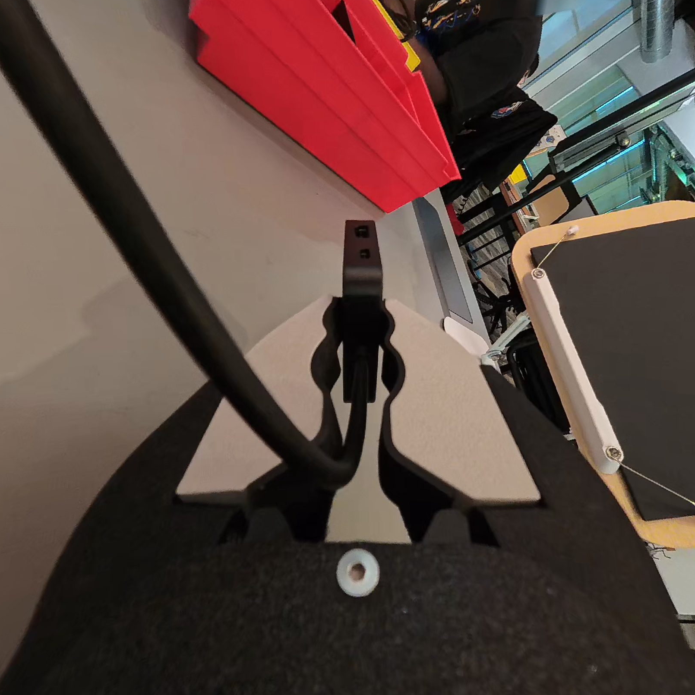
**Tell me the distance from the viewpoint to the pale counter @ (82, 277).
A: 16.1cm
B: 7.3cm
C: 3.3cm**
A

**How far are pixel (18, 152) and the pale counter @ (82, 277) from each other?
A: 6.3cm
B: 11.9cm
C: 22.7cm**
A

**camera distance: the black connector @ (362, 263) less than pixel (18, 152)?
A: Yes
B: No**
A

**distance from the black connector @ (362, 263) to pixel (11, 138)?
A: 11.0cm
B: 17.4cm
C: 27.6cm
D: 43.5cm**
B

**Is the distance from the camera to pixel (170, 500) smaller than the distance from the camera to pixel (380, 51)?
A: Yes
B: No**
A

**For this image, determine the depth of pixel (11, 138).
A: 8.8cm
B: 15.8cm
C: 28.4cm**
B

